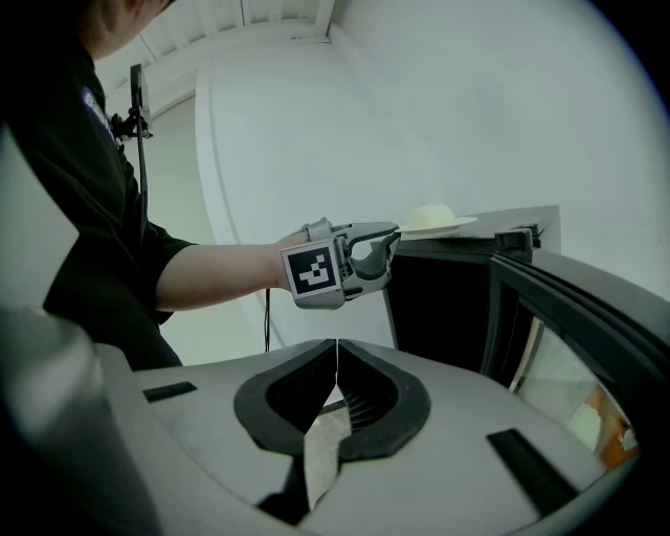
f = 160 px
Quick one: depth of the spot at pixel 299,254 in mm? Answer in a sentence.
The camera sees the spot at pixel 299,254 at a depth of 153 mm.
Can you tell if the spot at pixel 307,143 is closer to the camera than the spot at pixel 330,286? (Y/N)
N
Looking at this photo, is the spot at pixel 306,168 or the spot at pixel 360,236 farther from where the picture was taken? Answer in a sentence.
In this photo, of the spot at pixel 306,168 and the spot at pixel 360,236, the more distant one is the spot at pixel 306,168.
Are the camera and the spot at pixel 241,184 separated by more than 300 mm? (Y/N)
Y
